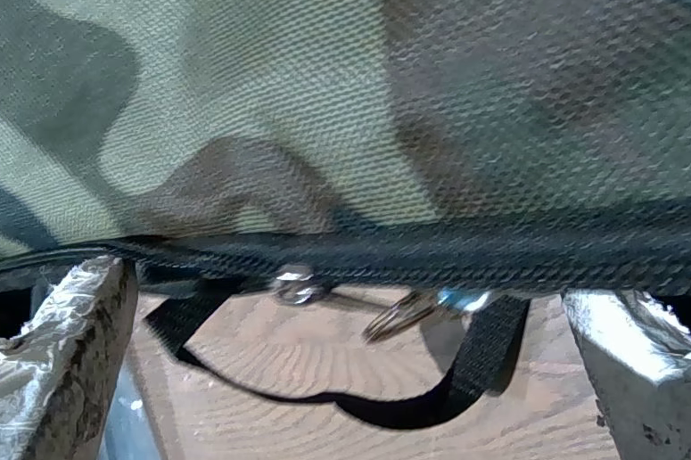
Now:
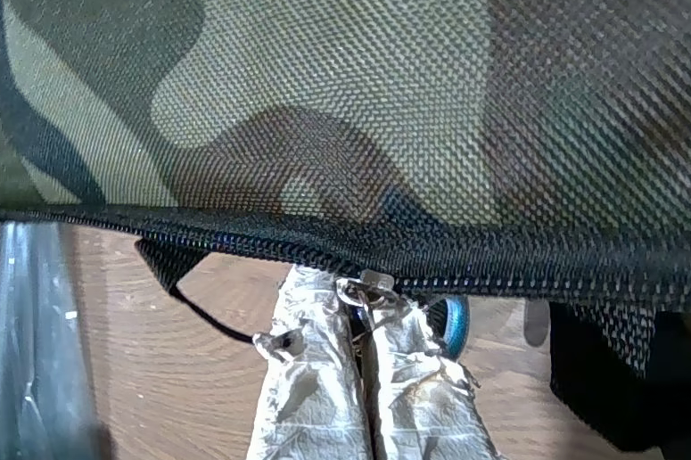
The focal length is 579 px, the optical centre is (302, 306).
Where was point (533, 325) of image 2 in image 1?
hidden
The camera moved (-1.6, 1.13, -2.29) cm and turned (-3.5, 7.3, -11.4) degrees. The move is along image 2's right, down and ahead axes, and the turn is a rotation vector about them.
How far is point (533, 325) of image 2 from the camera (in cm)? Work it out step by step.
Match in image 1: hidden, so can't triangulate
Estimated depth ≈ 27.0 cm
